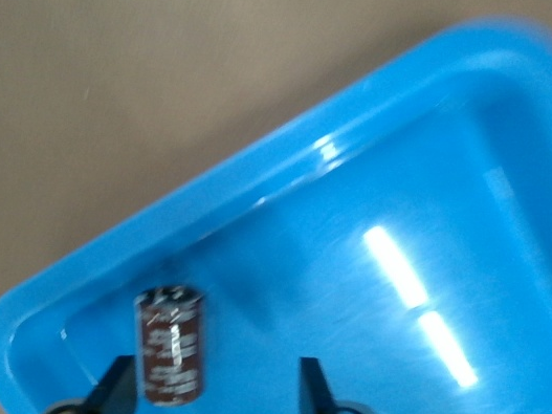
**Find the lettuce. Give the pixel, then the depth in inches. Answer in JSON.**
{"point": null, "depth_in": null}

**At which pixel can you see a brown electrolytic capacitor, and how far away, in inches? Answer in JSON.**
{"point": [172, 346], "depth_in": 6.3}

